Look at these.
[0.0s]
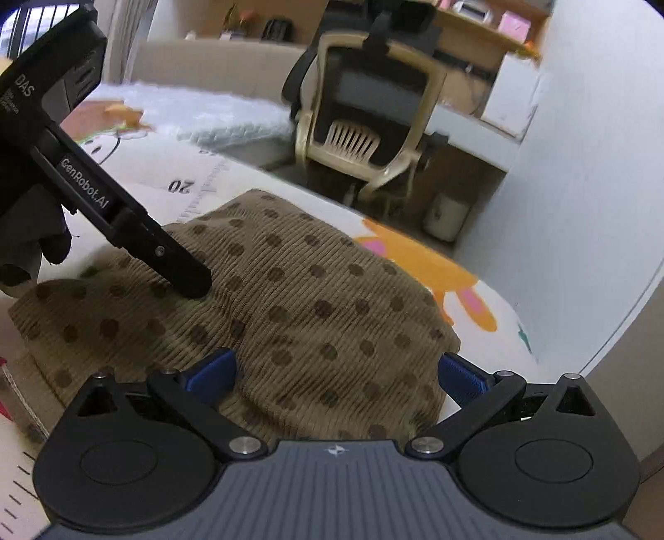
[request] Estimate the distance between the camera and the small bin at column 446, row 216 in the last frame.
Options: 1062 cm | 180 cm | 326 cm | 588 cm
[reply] 180 cm
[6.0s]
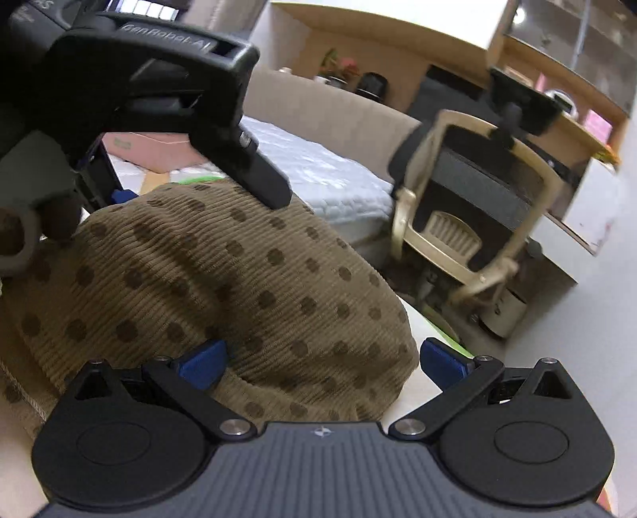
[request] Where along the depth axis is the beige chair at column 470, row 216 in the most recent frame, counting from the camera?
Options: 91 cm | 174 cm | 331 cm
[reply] 91 cm
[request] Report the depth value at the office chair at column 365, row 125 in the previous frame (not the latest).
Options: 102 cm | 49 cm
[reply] 102 cm
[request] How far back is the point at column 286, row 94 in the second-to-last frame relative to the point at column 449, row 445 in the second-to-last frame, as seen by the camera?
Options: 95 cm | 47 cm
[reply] 95 cm
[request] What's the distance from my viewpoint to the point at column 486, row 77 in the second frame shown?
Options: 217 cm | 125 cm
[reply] 125 cm
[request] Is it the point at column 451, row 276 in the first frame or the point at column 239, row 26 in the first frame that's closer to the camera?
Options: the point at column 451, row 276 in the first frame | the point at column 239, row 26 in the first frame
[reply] the point at column 451, row 276 in the first frame
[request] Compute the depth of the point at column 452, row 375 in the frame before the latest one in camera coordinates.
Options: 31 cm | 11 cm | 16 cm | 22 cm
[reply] 11 cm
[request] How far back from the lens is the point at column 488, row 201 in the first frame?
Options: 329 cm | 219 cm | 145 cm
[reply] 145 cm
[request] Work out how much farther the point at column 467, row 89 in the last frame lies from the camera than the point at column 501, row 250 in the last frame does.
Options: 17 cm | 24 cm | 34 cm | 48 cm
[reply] 48 cm
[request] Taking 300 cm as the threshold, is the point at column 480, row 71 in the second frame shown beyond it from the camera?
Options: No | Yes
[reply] No
